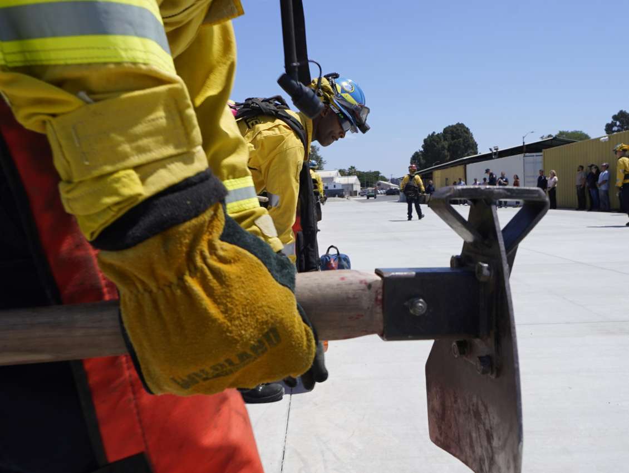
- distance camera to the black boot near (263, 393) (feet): 11.7
